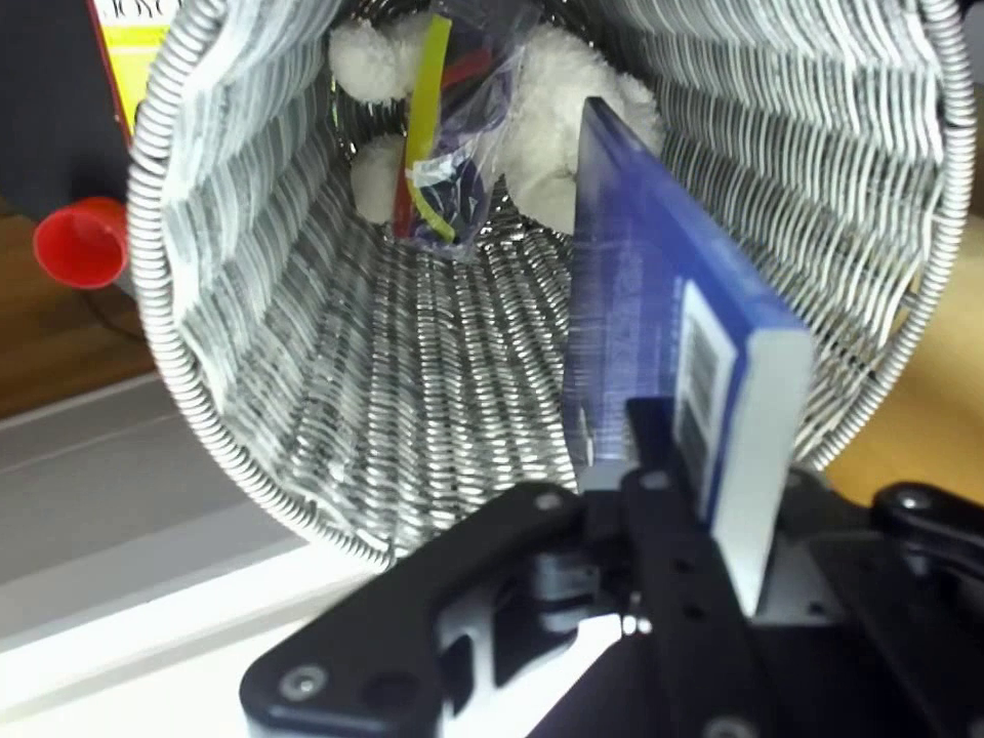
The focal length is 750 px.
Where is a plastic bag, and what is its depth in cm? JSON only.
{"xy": [478, 32], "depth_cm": 38.3}
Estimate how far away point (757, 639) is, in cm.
9.2
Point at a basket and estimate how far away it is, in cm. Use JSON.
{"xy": [360, 357], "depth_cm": 36.4}
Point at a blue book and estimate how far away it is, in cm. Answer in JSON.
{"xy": [742, 350], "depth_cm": 10.6}
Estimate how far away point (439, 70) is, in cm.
39.5
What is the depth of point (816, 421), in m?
0.327
